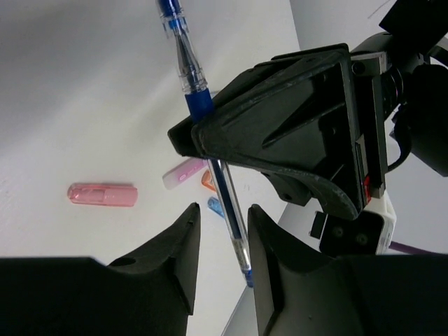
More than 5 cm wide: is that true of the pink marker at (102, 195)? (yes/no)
No.
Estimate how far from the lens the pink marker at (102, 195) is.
0.330 m.
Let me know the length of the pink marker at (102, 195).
Around 0.086 m, longest side.
